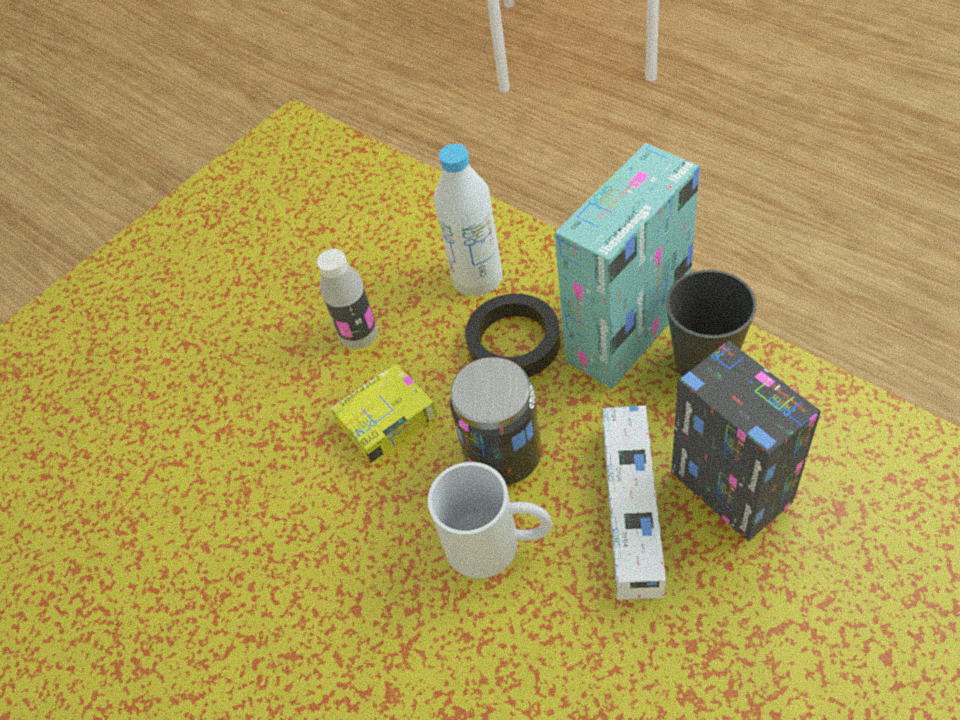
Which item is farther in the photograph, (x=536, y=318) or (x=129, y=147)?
(x=129, y=147)

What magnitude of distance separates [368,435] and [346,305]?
0.489ft

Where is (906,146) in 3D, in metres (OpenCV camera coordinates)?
(0.980, -0.490, 2.139)

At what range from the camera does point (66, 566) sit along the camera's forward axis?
0.959 meters

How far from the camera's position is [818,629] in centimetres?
82.5

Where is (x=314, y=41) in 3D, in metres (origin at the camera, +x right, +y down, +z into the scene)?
(-0.478, -0.919, 2.688)

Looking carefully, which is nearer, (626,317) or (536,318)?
(626,317)

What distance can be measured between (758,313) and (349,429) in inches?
46.50

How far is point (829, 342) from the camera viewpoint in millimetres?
1847

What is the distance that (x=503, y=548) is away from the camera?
0.867m

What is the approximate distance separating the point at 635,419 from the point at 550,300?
0.217 m

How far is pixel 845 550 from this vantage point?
34.03 inches

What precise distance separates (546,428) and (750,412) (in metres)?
0.261

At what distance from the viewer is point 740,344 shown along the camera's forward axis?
0.936 metres

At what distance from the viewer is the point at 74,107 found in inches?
104.13

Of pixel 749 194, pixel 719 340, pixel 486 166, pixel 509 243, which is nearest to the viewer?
pixel 719 340

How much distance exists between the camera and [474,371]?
890mm
